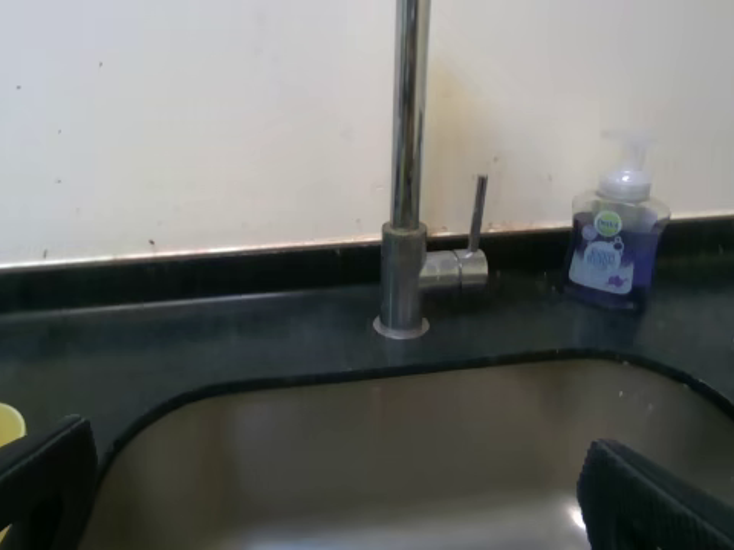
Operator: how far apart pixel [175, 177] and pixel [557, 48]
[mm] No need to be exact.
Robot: The 3D distance between pixel [175, 177] and pixel [557, 48] comes to 348 mm.
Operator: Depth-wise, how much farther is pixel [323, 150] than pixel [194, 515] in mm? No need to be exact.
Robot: Pixel [323, 150] is farther from the camera than pixel [194, 515] by 171 mm.
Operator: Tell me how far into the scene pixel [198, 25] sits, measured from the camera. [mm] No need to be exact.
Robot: The distance from the camera to pixel [198, 25] is 386 mm.
